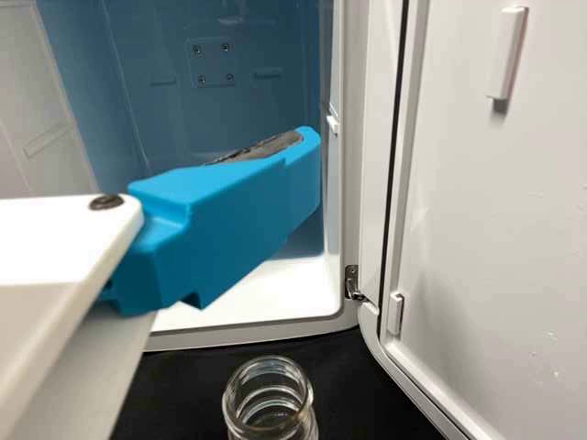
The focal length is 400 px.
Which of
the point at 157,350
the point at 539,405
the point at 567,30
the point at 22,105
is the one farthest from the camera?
the point at 157,350

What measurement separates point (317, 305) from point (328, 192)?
10.3cm

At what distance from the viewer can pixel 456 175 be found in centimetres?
21.1

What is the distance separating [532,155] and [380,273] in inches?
5.42

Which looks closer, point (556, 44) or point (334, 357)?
point (556, 44)

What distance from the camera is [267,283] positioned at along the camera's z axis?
0.386 meters

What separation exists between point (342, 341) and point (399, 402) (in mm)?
69

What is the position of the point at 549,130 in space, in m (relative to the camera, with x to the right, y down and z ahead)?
(0.105, -0.037, 0.163)

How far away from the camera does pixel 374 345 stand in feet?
1.056

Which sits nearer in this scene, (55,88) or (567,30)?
(567,30)

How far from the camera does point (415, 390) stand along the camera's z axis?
289 millimetres

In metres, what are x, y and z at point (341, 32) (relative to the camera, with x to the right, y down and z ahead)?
(0.032, -0.115, 0.246)

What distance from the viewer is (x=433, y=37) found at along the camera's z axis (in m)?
0.201

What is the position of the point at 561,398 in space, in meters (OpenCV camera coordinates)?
(0.129, 0.084, 0.191)

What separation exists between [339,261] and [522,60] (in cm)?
19.6

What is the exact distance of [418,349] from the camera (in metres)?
0.281

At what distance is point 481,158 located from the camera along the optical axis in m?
0.195

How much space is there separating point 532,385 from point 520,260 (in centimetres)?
6.7

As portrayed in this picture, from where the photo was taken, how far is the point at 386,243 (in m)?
0.272

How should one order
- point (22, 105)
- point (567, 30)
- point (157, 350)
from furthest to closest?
1. point (157, 350)
2. point (22, 105)
3. point (567, 30)

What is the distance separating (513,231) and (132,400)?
0.300 meters

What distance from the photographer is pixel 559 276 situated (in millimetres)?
176

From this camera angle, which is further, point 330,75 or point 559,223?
point 330,75
